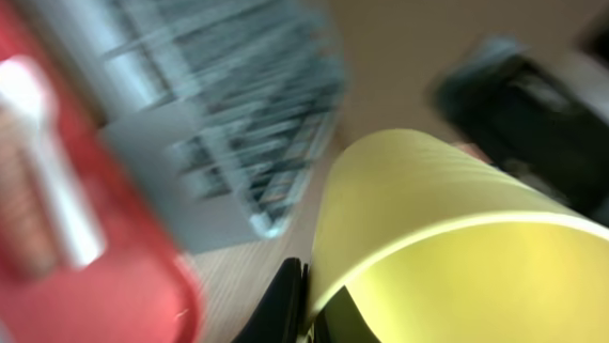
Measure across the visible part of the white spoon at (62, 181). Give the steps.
Physical size ≈ 15.5 cm
Edge pixels: (1, 62), (100, 255)
Apparent size = sqrt((100 - 1)^2 + (255 - 62)^2) = 217 px
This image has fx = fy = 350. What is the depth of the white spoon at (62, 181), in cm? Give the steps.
Depth = focal length * physical size / apparent size = 350 * 15.5 / 217 = 25.0 cm
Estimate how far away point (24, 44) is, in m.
0.250
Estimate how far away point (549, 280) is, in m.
0.110
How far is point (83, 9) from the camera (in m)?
0.255
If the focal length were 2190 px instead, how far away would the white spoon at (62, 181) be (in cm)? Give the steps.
Depth = focal length * physical size / apparent size = 2190 * 15.5 / 217 = 156.4 cm
